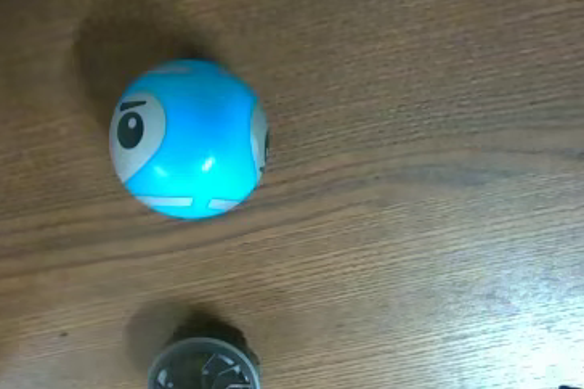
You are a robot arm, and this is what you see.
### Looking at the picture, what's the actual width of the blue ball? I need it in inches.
2.2

